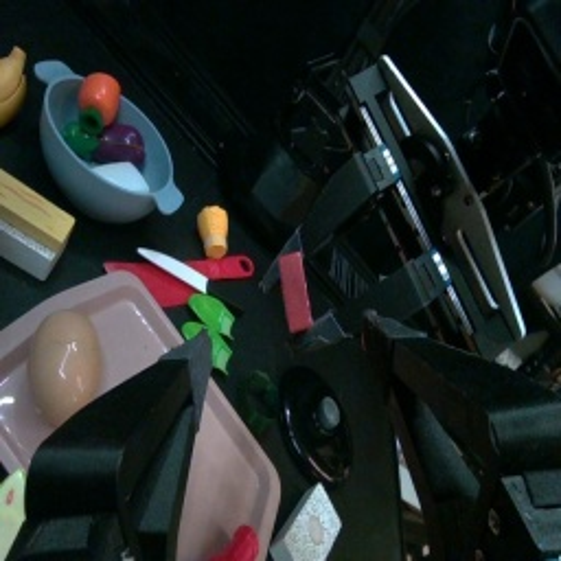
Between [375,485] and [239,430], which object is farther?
[375,485]

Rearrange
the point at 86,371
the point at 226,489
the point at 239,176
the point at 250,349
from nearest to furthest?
the point at 86,371 → the point at 226,489 → the point at 250,349 → the point at 239,176

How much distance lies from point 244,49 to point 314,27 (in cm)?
12.7

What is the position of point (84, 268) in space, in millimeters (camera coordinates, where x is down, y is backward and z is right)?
(-9, -292, -169)

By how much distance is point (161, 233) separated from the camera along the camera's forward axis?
372mm

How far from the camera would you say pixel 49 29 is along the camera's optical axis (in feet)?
1.34

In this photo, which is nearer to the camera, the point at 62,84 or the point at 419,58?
the point at 62,84

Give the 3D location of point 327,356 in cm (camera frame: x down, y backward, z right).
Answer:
(7.5, -46.9, 6.3)

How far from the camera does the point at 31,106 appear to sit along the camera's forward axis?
1.099 ft

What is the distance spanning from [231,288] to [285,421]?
13.2cm

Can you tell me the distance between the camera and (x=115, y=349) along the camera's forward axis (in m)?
0.27

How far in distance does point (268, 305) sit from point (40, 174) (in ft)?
0.84

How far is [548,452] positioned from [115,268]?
0.32 m

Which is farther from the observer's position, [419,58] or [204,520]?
[419,58]

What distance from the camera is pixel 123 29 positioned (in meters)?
0.51

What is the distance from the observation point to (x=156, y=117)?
47.2cm

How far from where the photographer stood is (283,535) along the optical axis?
0.896ft

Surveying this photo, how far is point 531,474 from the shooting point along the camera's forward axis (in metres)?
0.07

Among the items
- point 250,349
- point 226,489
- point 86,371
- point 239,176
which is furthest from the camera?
point 239,176

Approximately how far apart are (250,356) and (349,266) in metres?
0.35

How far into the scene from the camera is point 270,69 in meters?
0.62

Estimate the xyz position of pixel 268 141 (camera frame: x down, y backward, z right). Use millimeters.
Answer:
(-152, -490, -18)

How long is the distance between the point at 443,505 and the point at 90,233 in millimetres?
319
